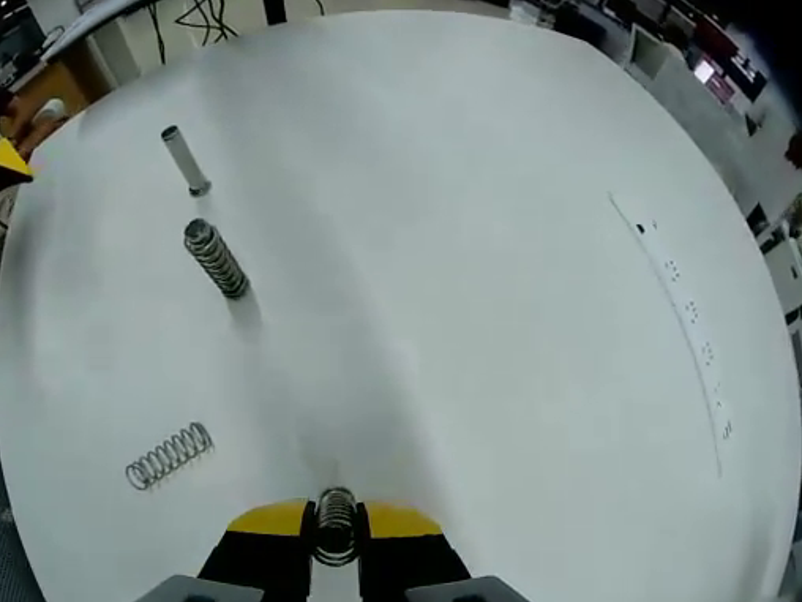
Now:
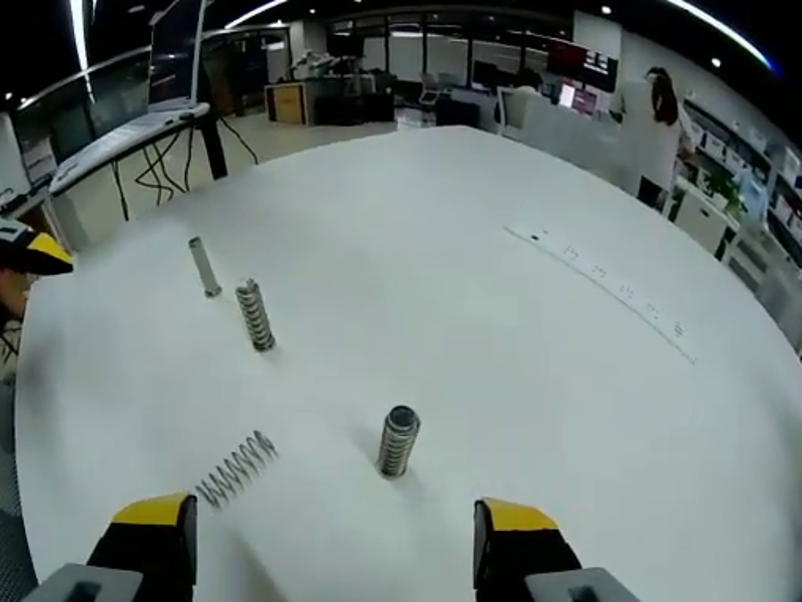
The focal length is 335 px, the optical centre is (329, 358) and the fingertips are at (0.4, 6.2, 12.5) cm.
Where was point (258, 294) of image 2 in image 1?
[218, 242]
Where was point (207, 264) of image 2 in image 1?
[190, 159]
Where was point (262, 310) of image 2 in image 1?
[228, 260]
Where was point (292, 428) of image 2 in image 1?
[235, 419]
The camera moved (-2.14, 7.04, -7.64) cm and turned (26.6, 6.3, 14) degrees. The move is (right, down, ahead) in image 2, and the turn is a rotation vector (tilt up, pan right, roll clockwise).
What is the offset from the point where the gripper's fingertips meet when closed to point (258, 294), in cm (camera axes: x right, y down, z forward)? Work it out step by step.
Same point in image 1: (218, 242)
Lens distortion: small
Corrected for the turn = (218, 242) rotated by (-26.6, -6.3, -14) degrees = (173, 434)
Shift in y = 434 - 294 = 140 px
Pixels from centre = 434 - 358 = 76 px
Depth = (focal length * move down - pixels from centre * move ahead) / shift = (335 * 7.04 - 76 * (-7.64)) / 140 = (2358.4 - (-580.64)) / 140 = 2939.04 / 140 = 21.0 cm
Right of the camera: about -4.6 cm
Down from the camera: about -4.1 cm
From the fingertips = (right, down, depth) - fingertips = (-4.6, -4.1, 21.0) - (0.4, 6.2, 12.5) = (-5.0, -10.3, 8.5) cm
Between the fingers? no
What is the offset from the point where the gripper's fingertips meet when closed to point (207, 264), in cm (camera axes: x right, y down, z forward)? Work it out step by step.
Same point in image 1: (190, 159)
Lens distortion: too large to triangulate
Estimated depth: about 26.8 cm
Right of the camera: about -10.5 cm
Down from the camera: about -8.1 cm
From the fingertips = (right, down, depth) - fingertips = (-10.5, -8.1, 26.8) - (0.4, 6.2, 12.5) = (-10.9, -14.3, 14.3) cm
Between the fingers? no
